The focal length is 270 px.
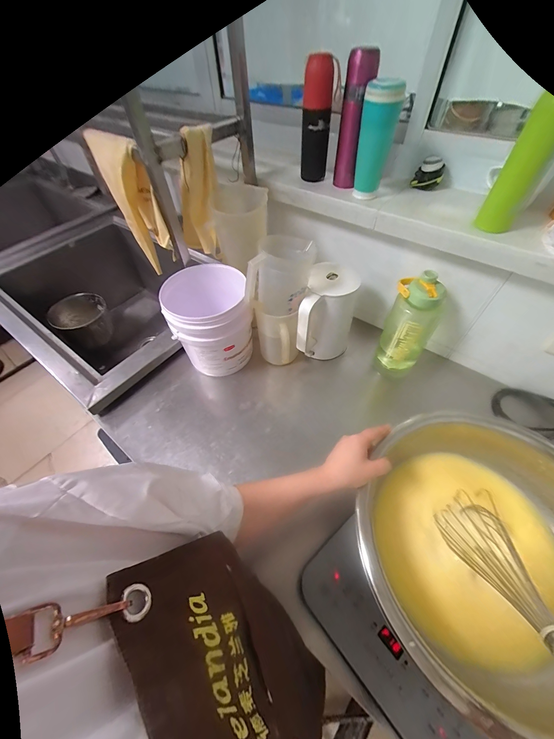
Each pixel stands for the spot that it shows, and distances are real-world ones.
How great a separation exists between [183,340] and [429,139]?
78.7 cm

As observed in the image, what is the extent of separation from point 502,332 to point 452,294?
0.15m

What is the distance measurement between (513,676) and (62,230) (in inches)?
68.64

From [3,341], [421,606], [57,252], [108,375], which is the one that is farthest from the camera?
[3,341]

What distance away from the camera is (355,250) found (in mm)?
773

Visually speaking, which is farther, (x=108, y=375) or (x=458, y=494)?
(x=108, y=375)

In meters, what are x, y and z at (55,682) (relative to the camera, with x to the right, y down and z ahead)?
(-0.120, 0.170, 0.148)

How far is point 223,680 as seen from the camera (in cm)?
19.6

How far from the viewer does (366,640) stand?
1.389ft

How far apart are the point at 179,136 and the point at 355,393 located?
86.0 centimetres

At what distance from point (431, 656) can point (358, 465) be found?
215mm

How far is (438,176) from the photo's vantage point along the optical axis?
2.125 feet

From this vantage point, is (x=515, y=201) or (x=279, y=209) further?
(x=279, y=209)

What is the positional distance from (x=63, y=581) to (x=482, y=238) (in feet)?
2.64

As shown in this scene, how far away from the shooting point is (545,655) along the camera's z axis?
1.206ft

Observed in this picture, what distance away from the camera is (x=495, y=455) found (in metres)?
0.51

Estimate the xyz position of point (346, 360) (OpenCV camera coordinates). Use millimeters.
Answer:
(229, -31, 901)

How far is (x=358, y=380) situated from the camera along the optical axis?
0.94 metres

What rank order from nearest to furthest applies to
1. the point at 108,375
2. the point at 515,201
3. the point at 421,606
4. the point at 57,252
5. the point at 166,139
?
the point at 421,606
the point at 515,201
the point at 166,139
the point at 108,375
the point at 57,252

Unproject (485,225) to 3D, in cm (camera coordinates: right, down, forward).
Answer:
(42.5, -29.3, 55.8)

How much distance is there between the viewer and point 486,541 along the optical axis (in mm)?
442

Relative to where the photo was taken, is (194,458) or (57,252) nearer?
(194,458)

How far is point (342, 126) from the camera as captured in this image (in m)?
0.63
